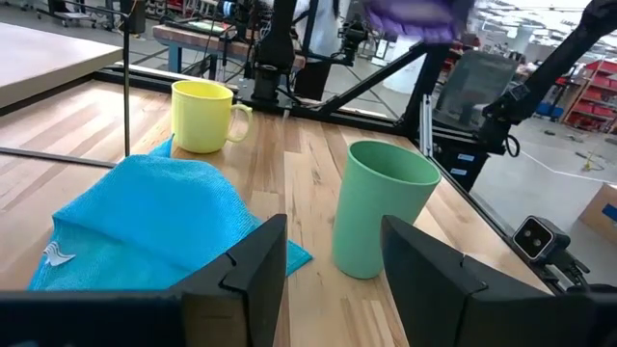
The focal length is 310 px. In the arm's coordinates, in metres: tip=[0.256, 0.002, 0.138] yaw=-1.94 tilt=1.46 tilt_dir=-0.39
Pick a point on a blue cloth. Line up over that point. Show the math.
Blue cloth: pixel (161, 216)
Where the gripper would land: below the picture
Error right in the picture ≈ -0.125 m
Error up in the picture ≈ 0.148 m
Picture right, in the arm's axes = (cos(yaw), sin(yaw)) = (cos(-1.94), sin(-1.94)) = (-0.361, -0.933)
Picture up, in the arm's axes = (-sin(yaw), cos(yaw)) = (0.933, -0.361)
Move = error right × picture right + error up × picture up = -0.125 × (-0.361, -0.933) + 0.148 × (0.933, -0.361) = (0.183, 0.063) m
New position = tip + move = (0.256, 0.002) + (0.183, 0.063) = (0.439, 0.065) m
Length of the move = √(0.183² + 0.063²) = 0.194 m
Already lined up (within 0.02 m)? 0.194 ≥ 0.02, so no
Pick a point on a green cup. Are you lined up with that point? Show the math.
Green cup: pixel (387, 196)
Where the gripper would land: below the picture
Error right in the picture ≈ 0.062 m
Error up in the picture ≈ 0.129 m
Picture right, in the arm's axes = (cos(yaw), sin(yaw)) = (cos(-1.94), sin(-1.94)) = (-0.361, -0.933)
Picture up, in the arm's axes = (-sin(yaw), cos(yaw)) = (0.933, -0.361)
Move = error right × picture right + error up × picture up = 0.062 × (-0.361, -0.933) + 0.129 × (0.933, -0.361) = (0.098, -0.104) m
New position = tip + move = (0.256, 0.002) + (0.098, -0.104) = (0.354, -0.102) m
Length of the move = √(0.098² + (-0.104)²) = 0.143 m
Lined up (within 0.02 m)? 0.143 ≥ 0.02, so no
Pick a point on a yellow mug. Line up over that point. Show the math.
Yellow mug: pixel (202, 107)
Where the gripper would land: below the picture
Error right in the picture ≈ -0.149 m
Error up in the picture ≈ 0.337 m
Picture right, in the arm's axes = (cos(yaw), sin(yaw)) = (cos(-1.94), sin(-1.94)) = (-0.361, -0.933)
Picture up, in the arm's axes = (-sin(yaw), cos(yaw)) = (0.933, -0.361)
Move = error right × picture right + error up × picture up = -0.149 × (-0.361, -0.933) + 0.337 × (0.933, -0.361) = (0.368, 0.017) m
New position = tip + move = (0.256, 0.002) + (0.368, 0.017) = (0.624, 0.019) m
Length of the move = √(0.368² + 0.017²) = 0.368 m
Already lined up (within 0.02 m)? 0.368 ≥ 0.02, so no
